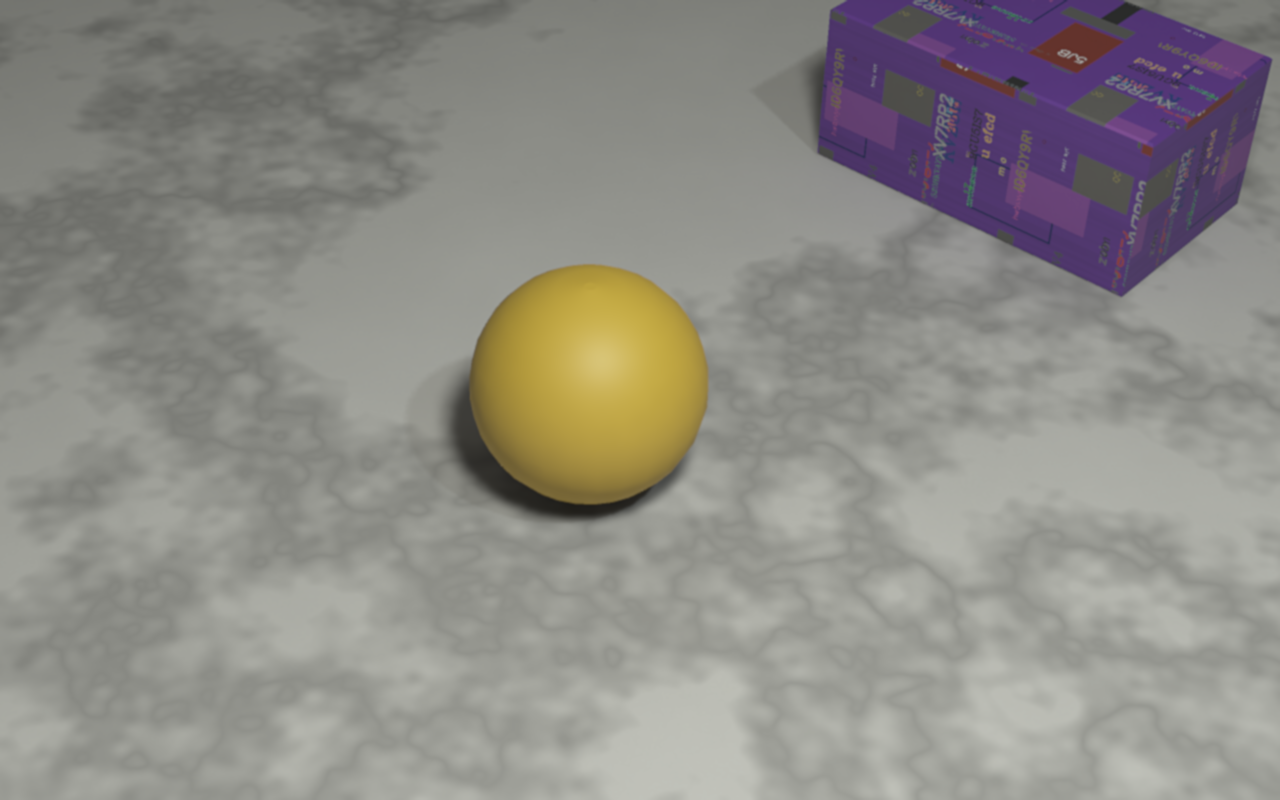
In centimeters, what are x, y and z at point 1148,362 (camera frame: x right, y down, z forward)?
(15.8, -1.2, 64.8)

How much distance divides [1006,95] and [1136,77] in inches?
1.68

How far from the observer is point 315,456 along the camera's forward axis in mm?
604

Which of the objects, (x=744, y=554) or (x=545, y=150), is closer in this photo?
(x=744, y=554)

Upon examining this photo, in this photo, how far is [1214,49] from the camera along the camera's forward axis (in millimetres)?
684

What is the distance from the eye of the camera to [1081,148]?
2.153ft

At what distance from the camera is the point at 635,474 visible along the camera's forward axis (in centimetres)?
56.2

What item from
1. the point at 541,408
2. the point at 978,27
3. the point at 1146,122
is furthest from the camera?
the point at 978,27

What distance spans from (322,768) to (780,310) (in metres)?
0.229

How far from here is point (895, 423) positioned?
0.622 metres

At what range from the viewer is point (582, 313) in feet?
1.810

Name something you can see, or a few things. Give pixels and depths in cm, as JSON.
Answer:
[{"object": "box", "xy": [1046, 122], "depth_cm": 66.1}]

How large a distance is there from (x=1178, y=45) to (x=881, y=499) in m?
0.203

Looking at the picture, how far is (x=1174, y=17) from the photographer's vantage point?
822 mm

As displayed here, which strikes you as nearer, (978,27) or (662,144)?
(978,27)

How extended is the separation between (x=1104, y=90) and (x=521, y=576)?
0.823ft

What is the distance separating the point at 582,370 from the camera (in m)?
0.546

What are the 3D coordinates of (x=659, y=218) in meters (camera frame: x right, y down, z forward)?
(0.007, -0.061, 0.704)
